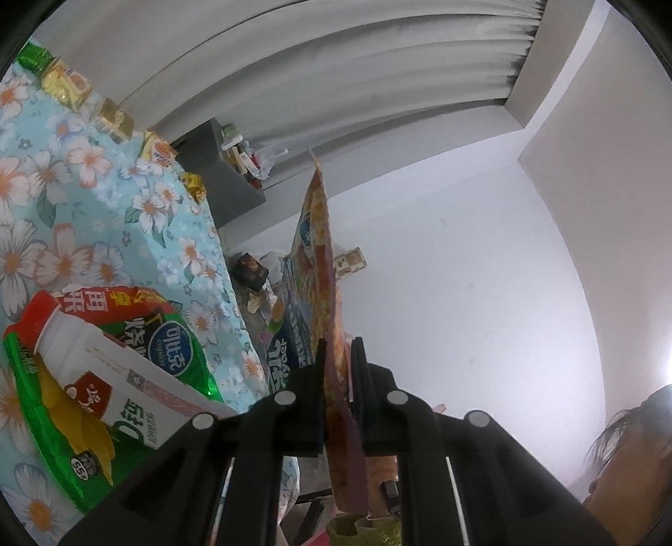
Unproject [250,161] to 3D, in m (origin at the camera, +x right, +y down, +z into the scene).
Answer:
(-0.452, -0.592, 1.258)

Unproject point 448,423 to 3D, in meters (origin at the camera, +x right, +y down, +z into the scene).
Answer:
(0.034, 0.045, 0.065)

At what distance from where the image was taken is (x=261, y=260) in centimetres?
194.6

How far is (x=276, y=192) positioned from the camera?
5.378 feet

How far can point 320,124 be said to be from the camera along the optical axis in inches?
56.81

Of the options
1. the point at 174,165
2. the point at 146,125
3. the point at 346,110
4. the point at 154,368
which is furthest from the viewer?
the point at 346,110

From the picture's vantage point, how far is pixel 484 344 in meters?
1.852

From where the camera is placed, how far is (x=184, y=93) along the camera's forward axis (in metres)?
0.727

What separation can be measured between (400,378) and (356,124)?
187.2cm

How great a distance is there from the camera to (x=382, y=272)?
80.09 inches

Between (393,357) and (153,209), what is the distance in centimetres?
192.7

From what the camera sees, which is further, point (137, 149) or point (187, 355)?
point (137, 149)

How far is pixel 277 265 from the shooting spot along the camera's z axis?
1.924 metres

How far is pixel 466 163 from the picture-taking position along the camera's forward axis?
1.784 meters

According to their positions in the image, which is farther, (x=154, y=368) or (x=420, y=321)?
(x=420, y=321)

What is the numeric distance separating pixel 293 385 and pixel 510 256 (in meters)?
2.412

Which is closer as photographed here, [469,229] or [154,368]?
[154,368]

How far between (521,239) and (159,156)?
2542 millimetres

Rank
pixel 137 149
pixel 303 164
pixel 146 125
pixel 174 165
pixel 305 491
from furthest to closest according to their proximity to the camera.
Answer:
1. pixel 303 164
2. pixel 305 491
3. pixel 146 125
4. pixel 174 165
5. pixel 137 149

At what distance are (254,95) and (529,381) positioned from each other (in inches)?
110.54

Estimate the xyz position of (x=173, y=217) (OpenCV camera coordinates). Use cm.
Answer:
(-24.7, -8.7, 34.2)

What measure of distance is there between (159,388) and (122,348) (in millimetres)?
37

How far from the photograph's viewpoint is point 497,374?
1.794 meters
